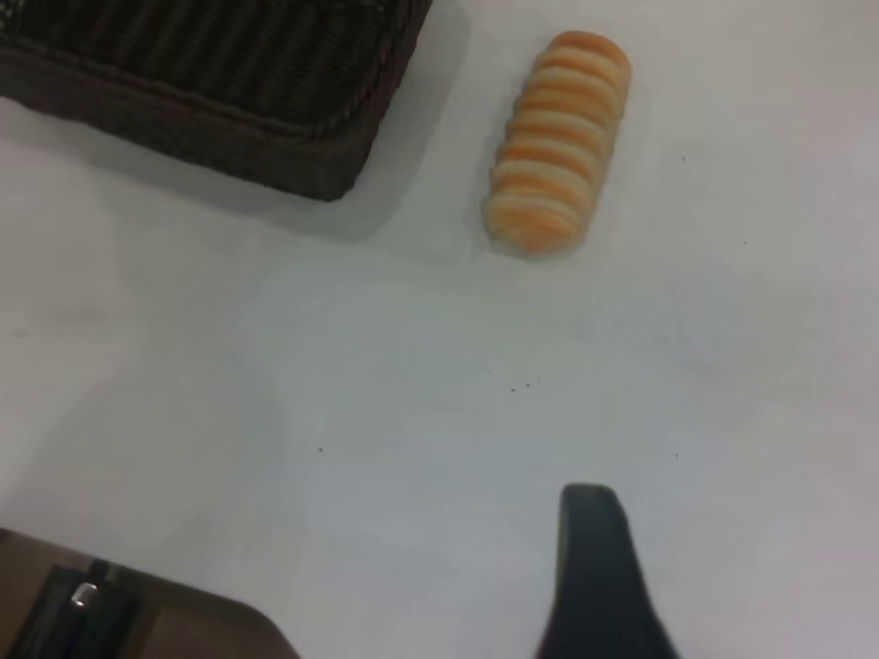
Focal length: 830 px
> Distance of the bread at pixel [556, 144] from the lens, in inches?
18.6
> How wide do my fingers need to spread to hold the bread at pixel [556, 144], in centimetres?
6.3
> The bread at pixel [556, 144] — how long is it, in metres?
0.135
